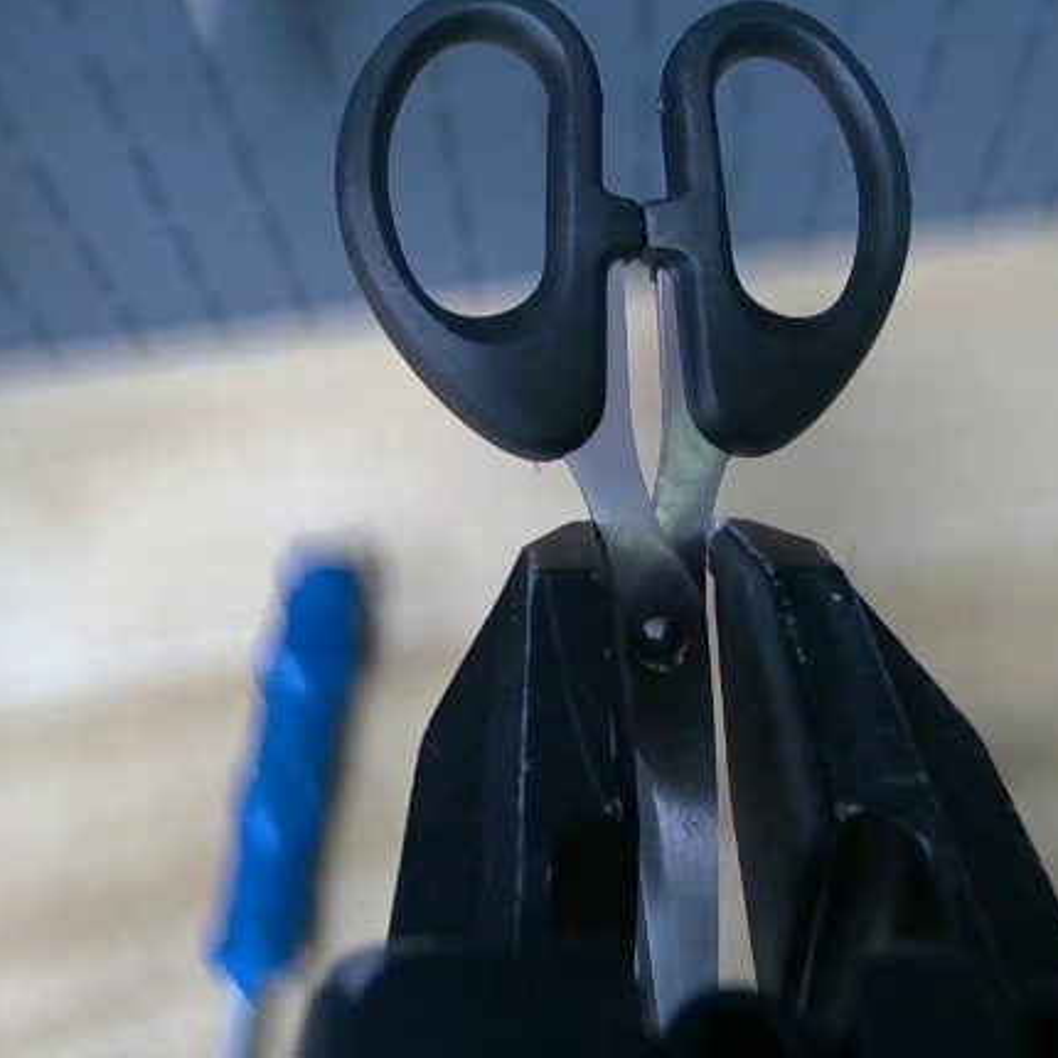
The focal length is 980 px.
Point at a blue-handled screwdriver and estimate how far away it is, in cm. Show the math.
Location: (291, 766)
Opposite edges: (242, 1005), (336, 552)
Span in the image = sqrt((336 - 242)**2 + (1005 - 552)**2) = 463 px
Actual span ~ 9.4 cm
Distance from the camera = focal length * actual span / span in the image = 980 * 9.4 / 463 = 19.9 cm
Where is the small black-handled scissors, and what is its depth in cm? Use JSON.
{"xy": [628, 222], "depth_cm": 9.2}
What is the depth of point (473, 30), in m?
0.097
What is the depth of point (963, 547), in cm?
23.1
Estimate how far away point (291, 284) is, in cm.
27.2
